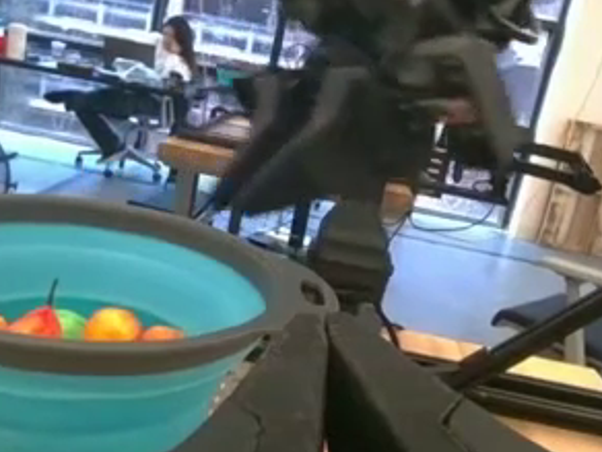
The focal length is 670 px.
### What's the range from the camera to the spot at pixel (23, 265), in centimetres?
37.9 cm

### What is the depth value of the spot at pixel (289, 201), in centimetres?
30.8 cm

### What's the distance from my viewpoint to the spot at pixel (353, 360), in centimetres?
8.6 cm

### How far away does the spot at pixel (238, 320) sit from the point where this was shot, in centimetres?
35.3 cm

